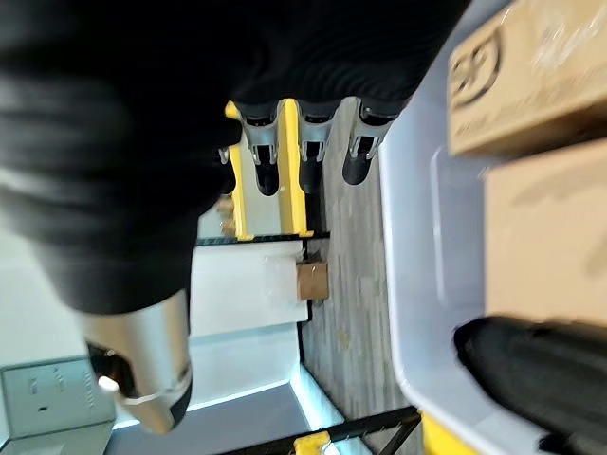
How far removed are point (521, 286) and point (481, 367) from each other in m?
0.13

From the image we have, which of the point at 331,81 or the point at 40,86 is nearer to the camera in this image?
the point at 40,86

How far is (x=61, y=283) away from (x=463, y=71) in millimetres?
452

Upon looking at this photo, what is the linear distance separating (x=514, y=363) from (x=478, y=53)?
36.8 cm

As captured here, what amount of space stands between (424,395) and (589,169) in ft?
1.12

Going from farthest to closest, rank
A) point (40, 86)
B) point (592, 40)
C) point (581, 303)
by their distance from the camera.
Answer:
1. point (581, 303)
2. point (592, 40)
3. point (40, 86)

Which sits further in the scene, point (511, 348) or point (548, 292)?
point (511, 348)

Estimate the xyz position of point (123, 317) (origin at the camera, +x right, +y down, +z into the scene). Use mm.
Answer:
(-35, 16, 63)

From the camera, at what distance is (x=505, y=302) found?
1.233 feet

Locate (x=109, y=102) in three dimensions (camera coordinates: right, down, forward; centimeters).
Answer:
(-2.7, -2.1, 4.5)

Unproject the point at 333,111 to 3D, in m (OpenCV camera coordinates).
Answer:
(0.019, -0.055, 0.127)

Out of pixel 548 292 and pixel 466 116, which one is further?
pixel 466 116

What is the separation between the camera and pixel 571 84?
261 mm

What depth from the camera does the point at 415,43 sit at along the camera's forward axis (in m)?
0.07

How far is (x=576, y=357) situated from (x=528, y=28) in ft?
1.08

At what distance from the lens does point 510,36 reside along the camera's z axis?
1.007 feet

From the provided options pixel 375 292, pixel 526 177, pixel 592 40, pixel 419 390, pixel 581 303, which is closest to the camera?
pixel 592 40

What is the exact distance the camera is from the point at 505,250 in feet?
1.22

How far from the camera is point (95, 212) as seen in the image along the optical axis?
0.172ft

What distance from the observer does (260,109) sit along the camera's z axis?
119 millimetres

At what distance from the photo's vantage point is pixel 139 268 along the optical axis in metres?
0.06

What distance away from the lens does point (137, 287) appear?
2.42 inches
